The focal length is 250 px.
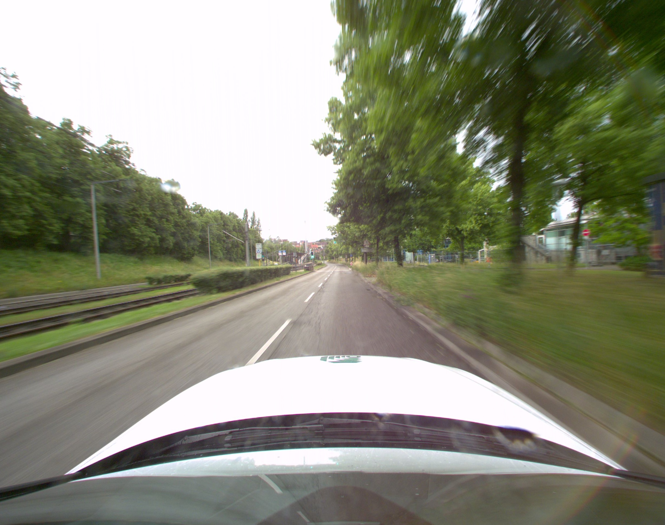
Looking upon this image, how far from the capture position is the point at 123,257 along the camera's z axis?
1387 inches

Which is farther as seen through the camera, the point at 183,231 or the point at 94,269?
the point at 183,231

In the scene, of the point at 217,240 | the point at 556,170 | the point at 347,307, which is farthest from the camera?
the point at 217,240

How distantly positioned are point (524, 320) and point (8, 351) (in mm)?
8015

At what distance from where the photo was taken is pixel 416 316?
6.25 m

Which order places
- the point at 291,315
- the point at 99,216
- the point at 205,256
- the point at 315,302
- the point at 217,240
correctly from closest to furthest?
the point at 291,315
the point at 315,302
the point at 99,216
the point at 205,256
the point at 217,240

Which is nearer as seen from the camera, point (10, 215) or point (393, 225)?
point (393, 225)

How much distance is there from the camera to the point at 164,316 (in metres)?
6.68

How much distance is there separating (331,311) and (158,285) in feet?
69.5

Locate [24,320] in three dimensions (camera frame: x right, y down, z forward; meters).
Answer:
(-10.16, 1.90, 8.09)

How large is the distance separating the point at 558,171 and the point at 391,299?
21.3 feet

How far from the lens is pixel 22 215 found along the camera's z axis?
22111 mm

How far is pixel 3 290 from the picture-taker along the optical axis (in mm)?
17768

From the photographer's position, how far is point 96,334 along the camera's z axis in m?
5.12

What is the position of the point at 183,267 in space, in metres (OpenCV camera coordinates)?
(-28.66, 1.23, 46.29)

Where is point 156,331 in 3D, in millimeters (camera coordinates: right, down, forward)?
(-4125, 1596, 5694)

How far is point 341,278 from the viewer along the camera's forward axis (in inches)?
951

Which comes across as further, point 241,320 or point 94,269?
point 94,269

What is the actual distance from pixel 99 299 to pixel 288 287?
9.85 m

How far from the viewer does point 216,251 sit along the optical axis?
63.8 m

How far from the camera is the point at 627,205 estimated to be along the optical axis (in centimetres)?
1210

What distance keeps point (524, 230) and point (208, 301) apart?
10.0 metres

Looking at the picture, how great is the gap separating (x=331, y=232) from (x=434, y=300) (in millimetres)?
31539
